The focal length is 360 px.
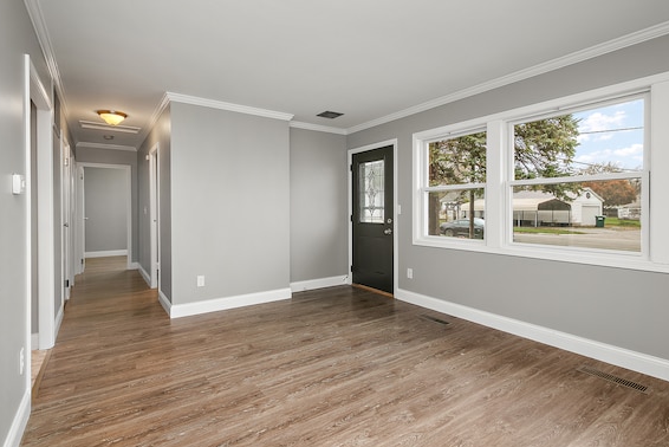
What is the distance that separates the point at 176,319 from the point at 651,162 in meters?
4.55

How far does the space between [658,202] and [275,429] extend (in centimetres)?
305

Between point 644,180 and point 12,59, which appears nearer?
point 12,59

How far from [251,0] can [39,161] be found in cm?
239

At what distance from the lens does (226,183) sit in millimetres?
4386

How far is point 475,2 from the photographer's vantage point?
2.31m

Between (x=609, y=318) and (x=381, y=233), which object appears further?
(x=381, y=233)

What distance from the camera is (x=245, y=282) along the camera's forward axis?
455 centimetres

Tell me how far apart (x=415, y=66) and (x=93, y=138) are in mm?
6049

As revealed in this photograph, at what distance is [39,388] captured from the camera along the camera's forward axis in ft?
8.04

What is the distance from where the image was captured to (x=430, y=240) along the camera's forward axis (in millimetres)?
4469

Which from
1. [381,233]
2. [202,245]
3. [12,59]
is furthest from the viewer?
[381,233]

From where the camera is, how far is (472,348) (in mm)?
3176

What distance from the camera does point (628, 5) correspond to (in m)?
2.32

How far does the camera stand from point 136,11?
2.37 meters

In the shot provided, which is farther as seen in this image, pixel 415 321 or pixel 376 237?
pixel 376 237

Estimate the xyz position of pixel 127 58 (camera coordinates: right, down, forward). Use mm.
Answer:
(-1779, -1414, 3072)

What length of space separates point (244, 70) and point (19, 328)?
2596 millimetres

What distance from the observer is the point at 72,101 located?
4290mm

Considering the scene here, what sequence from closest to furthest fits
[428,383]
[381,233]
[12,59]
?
[12,59] → [428,383] → [381,233]

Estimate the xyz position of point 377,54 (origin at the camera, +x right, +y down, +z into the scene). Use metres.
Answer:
(0.37, -1.43, 3.06)

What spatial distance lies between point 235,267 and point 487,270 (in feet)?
9.56

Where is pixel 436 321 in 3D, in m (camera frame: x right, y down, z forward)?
(1.12, 1.06, 3.93)
